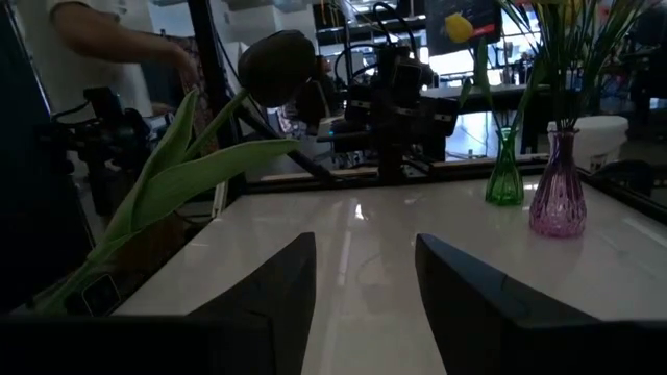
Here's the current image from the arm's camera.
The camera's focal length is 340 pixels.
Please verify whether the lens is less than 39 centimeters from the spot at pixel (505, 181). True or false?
false
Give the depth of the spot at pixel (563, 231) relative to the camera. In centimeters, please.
45.7 centimeters
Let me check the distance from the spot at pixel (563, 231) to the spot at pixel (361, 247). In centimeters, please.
27.7 centimeters
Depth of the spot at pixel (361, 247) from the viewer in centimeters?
50.3 centimeters
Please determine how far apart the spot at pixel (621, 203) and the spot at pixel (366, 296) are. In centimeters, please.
45.4 centimeters
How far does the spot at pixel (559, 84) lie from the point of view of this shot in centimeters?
42.1 centimeters
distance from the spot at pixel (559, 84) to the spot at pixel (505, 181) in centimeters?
20.2 centimeters
